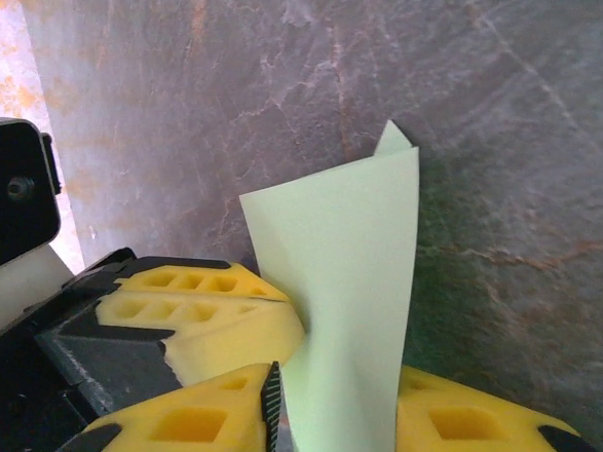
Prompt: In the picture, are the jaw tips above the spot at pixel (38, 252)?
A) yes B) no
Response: B) no

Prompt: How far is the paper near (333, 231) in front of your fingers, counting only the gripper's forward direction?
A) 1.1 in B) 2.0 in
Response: A) 1.1 in

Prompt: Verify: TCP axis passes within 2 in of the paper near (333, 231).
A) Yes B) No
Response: A) Yes

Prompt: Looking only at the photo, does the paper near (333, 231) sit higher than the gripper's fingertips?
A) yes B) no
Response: A) yes

